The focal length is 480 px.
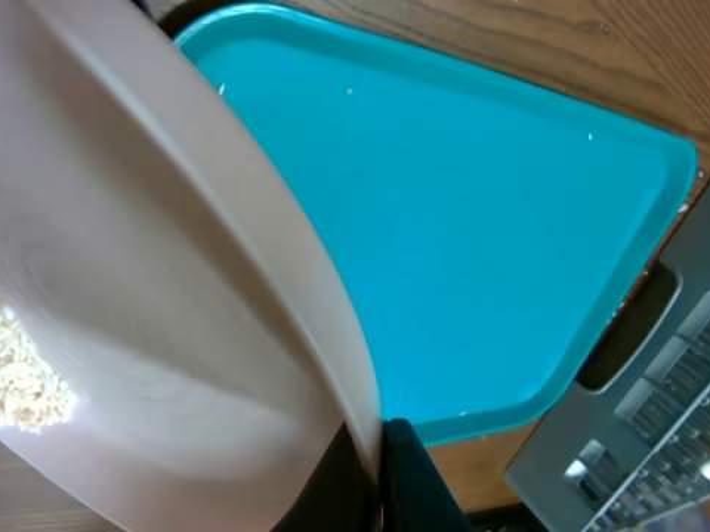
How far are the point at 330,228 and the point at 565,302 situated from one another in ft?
0.837

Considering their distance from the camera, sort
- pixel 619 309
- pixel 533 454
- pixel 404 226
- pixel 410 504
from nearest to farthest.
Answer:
pixel 410 504 < pixel 404 226 < pixel 619 309 < pixel 533 454

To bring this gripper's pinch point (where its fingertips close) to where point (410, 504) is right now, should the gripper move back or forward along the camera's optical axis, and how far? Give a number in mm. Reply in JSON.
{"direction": "back", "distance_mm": 35}

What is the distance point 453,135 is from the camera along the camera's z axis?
0.887ft

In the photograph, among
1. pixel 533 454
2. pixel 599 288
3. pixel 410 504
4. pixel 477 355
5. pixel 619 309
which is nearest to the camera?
pixel 410 504

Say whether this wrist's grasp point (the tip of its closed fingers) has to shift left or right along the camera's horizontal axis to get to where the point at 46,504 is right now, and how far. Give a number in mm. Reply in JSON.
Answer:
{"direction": "left", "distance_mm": 188}

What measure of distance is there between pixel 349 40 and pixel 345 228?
99mm

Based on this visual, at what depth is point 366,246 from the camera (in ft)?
0.942

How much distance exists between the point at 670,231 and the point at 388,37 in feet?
1.211

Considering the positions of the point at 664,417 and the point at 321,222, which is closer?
the point at 321,222

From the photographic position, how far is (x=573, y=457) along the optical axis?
501mm

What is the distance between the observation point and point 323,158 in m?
0.245

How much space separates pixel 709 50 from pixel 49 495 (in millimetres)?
523

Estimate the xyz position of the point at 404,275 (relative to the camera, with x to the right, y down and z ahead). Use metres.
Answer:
(0.033, 0.006, 0.314)

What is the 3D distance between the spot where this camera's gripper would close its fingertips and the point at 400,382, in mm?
288

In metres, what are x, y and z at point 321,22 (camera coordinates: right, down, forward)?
(-0.014, -0.103, 0.203)

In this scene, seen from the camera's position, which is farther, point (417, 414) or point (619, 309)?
point (619, 309)

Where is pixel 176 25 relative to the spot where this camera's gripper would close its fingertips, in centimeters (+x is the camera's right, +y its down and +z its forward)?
(-7.3, -12.8, 9.6)

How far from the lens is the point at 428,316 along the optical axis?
0.347m

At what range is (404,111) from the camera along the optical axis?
0.249m

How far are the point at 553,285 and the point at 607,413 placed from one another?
0.180 metres

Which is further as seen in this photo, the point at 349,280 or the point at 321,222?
the point at 349,280

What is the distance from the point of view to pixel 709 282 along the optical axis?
41.2 centimetres

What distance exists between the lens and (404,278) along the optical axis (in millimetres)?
316

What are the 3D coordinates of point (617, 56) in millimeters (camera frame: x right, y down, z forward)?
(166, -132, 294)

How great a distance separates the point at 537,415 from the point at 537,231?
0.748 feet

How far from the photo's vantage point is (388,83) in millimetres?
237
